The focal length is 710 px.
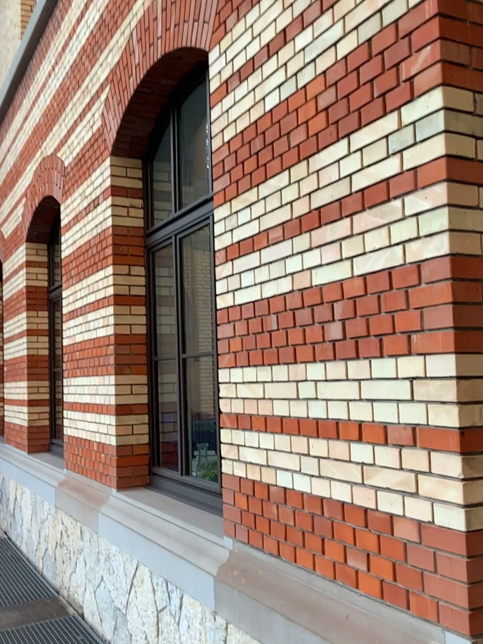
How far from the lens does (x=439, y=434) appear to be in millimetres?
2077

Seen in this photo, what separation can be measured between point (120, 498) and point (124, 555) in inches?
14.8

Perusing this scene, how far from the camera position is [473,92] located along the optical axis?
6.95 ft

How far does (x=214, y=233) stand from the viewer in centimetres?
340

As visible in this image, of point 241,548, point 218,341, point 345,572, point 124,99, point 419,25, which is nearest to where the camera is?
point 419,25

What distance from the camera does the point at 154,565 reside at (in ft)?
12.6

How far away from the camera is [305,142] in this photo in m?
2.71

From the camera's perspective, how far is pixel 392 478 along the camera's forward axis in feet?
7.37

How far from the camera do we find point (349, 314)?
2.44 metres

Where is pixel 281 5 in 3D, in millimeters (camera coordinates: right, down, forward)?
(162, -1269, 2859)

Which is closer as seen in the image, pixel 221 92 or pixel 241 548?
pixel 241 548

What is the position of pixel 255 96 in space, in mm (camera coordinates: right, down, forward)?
(58, -973, 3068)

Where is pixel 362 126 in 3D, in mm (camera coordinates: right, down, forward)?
(406, -658, 2401)

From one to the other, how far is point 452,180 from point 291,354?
0.95m

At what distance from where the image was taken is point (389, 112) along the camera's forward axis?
7.49 ft

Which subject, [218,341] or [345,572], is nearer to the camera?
[345,572]

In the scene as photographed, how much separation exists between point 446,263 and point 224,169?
1.51 metres

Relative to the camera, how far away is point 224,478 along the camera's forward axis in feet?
10.8

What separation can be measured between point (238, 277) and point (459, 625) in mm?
1706

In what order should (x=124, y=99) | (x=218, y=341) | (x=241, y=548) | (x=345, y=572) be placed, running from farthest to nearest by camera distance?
1. (x=124, y=99)
2. (x=218, y=341)
3. (x=241, y=548)
4. (x=345, y=572)

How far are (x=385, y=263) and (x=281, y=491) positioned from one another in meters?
1.06

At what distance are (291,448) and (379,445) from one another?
1.74 ft
